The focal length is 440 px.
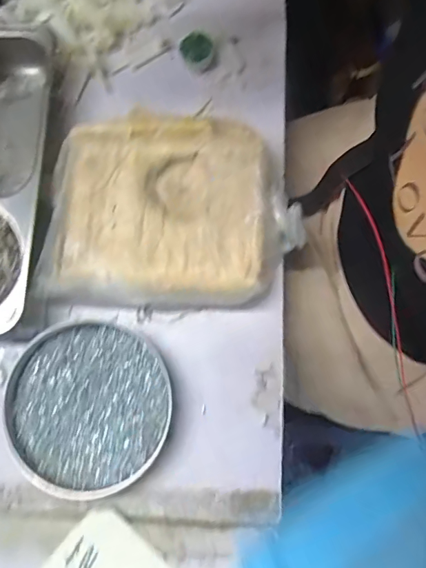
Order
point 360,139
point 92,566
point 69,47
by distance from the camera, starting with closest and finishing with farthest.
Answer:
point 92,566, point 69,47, point 360,139

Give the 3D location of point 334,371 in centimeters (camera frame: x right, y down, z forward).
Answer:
(11.9, 8.6, 43.2)

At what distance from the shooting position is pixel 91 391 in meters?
0.377

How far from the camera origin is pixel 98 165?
391mm

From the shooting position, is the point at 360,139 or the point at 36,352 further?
the point at 360,139

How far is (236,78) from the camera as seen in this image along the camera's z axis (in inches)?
16.95

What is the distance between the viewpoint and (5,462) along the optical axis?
375 millimetres

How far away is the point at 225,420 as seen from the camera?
0.376m

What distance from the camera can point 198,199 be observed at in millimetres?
394

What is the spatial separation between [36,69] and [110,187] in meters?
0.157

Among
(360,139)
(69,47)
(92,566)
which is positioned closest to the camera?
(92,566)

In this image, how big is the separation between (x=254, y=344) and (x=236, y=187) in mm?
137

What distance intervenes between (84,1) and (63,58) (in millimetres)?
79

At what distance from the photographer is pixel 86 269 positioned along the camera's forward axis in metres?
0.374

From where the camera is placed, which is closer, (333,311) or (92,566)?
(92,566)

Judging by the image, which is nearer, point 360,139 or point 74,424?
point 74,424

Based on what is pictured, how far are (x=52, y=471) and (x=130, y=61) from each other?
38.6 centimetres

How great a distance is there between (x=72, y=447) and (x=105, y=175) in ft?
0.766

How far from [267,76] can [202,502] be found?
39.0cm

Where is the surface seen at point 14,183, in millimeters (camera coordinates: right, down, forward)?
(-185, -93, 410)

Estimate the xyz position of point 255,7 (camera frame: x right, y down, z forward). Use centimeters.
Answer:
(4.3, -27.7, 44.3)

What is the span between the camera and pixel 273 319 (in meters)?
0.384

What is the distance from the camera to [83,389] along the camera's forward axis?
377mm
